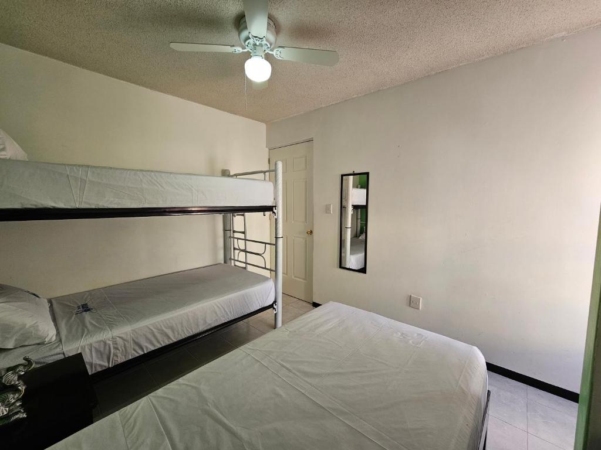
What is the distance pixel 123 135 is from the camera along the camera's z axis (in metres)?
2.31

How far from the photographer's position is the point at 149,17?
57.9 inches

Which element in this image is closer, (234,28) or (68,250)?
(234,28)

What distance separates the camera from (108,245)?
2.26m

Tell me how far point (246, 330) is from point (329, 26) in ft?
9.05

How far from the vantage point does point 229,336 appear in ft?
8.08

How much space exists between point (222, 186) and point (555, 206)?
2.46 metres

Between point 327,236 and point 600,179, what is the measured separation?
2165 millimetres

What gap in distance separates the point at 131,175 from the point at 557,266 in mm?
2973

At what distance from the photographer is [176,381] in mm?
1062

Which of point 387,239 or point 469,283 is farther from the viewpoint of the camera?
point 387,239

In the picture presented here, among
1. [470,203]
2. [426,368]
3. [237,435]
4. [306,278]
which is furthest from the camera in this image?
[306,278]

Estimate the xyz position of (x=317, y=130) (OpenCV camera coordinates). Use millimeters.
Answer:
(207, -1163, 2934)

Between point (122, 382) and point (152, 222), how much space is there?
4.73 feet

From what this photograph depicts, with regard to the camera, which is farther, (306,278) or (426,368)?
(306,278)

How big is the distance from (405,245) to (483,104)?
1.31 meters

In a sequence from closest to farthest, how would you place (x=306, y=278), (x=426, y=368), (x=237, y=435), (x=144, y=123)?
(x=237, y=435) < (x=426, y=368) < (x=144, y=123) < (x=306, y=278)

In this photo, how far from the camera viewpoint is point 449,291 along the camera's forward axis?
210 cm

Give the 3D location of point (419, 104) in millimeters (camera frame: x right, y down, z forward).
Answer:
(1094, -1111, 2188)

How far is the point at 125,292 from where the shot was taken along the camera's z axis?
2.08m

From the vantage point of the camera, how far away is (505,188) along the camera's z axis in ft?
5.99

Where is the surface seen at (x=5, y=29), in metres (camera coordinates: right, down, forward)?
(-1.96, -1.30, 1.58)

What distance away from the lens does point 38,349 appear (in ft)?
4.13
